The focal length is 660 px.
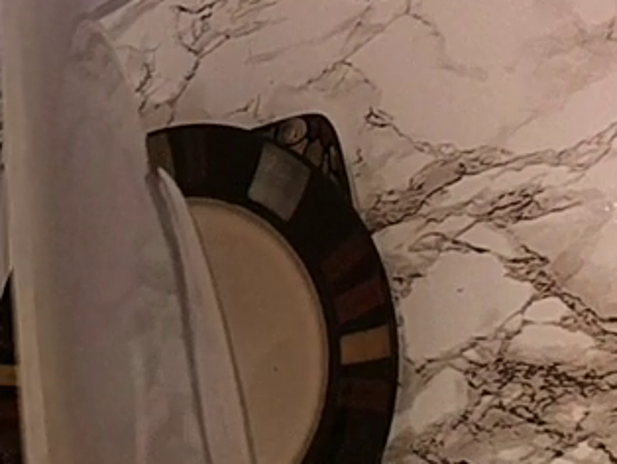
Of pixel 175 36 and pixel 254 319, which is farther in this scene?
pixel 175 36

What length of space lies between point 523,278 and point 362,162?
0.304ft

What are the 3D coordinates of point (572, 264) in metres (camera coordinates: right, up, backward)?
(0.108, -0.014, -0.257)

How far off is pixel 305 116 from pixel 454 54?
0.256 ft

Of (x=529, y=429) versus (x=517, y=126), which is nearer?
(x=529, y=429)

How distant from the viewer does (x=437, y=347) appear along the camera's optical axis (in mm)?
272

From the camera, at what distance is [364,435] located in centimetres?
24.0

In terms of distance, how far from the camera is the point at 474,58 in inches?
11.66

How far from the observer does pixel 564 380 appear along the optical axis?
247 millimetres

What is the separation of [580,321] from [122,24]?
0.324 meters

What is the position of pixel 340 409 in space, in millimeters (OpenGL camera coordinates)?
(13, -69, -252)

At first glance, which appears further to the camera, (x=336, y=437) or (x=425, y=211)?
(x=425, y=211)

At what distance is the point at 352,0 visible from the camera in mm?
332

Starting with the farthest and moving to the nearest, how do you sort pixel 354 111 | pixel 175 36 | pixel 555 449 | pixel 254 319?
pixel 175 36 > pixel 354 111 > pixel 254 319 > pixel 555 449

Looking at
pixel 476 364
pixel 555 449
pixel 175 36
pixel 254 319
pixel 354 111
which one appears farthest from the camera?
pixel 175 36

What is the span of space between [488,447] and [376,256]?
0.090 meters

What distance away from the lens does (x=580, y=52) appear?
27.4 cm

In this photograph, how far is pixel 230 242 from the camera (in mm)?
301

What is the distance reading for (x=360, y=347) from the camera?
253 millimetres

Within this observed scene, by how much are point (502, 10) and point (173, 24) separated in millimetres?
196

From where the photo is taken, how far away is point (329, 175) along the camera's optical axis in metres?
0.274

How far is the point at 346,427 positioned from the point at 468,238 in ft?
0.308

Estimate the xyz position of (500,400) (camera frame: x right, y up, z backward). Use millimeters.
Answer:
(78, -67, -255)
